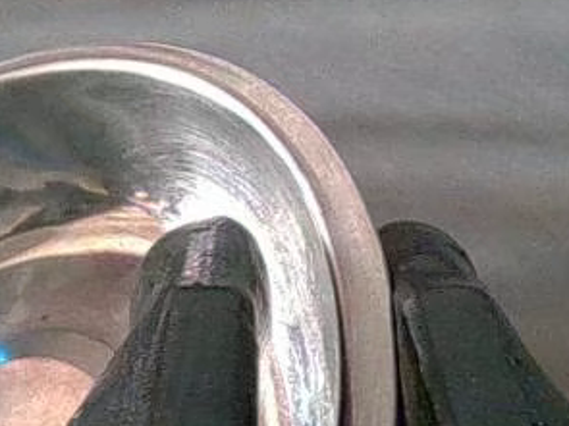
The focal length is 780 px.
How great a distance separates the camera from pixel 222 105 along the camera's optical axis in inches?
4.86

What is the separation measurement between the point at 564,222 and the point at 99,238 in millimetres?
99

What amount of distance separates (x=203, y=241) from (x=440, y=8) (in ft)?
0.633

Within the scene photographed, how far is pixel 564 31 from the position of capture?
0.776 feet

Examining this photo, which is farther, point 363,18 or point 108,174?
point 363,18

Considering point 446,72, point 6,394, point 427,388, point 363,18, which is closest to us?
point 427,388

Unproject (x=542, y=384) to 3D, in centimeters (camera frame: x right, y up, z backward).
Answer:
(2.3, -1.5, -7.1)

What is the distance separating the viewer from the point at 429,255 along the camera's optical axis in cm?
9.0

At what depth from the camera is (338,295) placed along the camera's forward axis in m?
0.086

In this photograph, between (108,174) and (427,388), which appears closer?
(427,388)

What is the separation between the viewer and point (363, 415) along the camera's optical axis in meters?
0.074

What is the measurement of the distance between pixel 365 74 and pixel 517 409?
17.4 centimetres

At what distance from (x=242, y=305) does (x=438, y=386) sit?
0.81 inches

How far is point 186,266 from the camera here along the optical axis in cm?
8.4

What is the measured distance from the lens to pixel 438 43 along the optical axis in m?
0.240

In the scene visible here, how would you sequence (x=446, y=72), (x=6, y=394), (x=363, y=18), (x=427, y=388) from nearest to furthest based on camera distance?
(x=427, y=388) → (x=6, y=394) → (x=446, y=72) → (x=363, y=18)

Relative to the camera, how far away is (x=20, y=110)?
0.150 m

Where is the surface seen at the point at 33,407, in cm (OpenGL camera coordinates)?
(-4.7, -3.6, -14.2)

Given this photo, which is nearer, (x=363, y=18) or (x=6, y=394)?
(x=6, y=394)

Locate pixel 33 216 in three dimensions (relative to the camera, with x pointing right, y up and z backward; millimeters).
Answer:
(-53, -1, -162)

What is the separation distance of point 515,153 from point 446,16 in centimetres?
7.9

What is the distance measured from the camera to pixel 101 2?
0.982 feet
